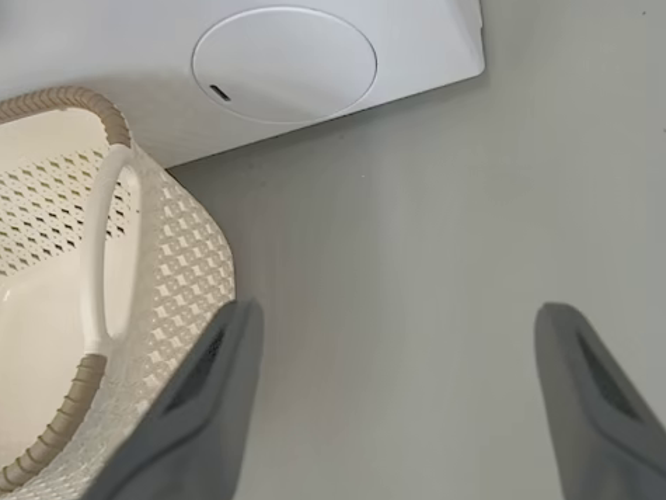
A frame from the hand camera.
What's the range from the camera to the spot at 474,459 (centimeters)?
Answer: 35.3 centimeters
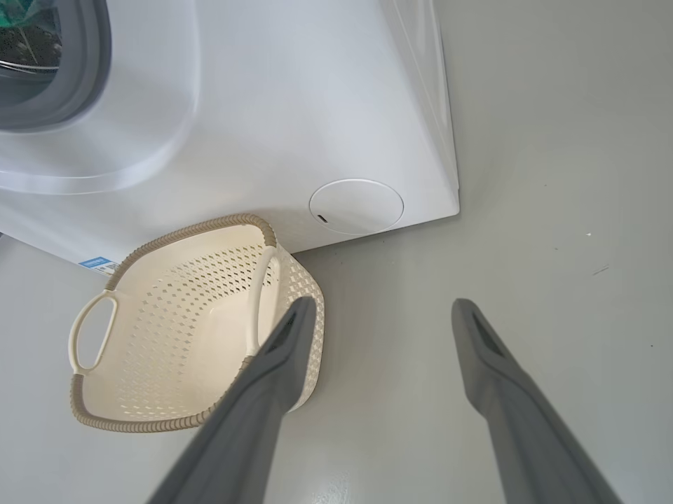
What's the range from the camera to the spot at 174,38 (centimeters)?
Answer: 23.9 centimeters
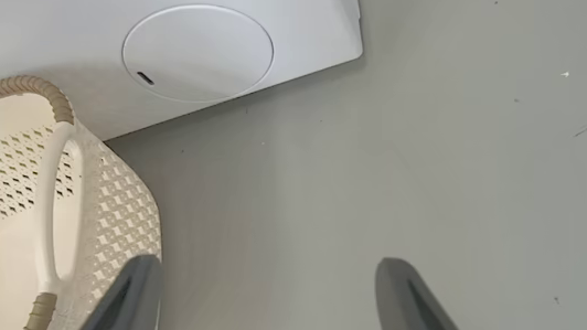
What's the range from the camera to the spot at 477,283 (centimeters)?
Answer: 33.0 centimeters
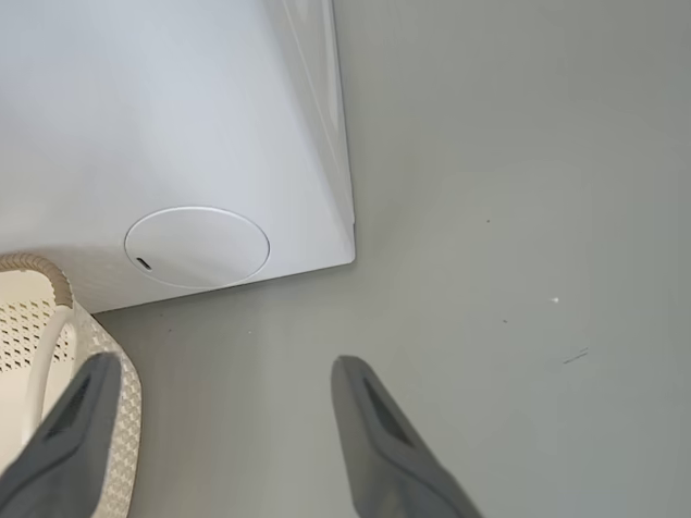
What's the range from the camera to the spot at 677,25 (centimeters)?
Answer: 47.9 centimeters
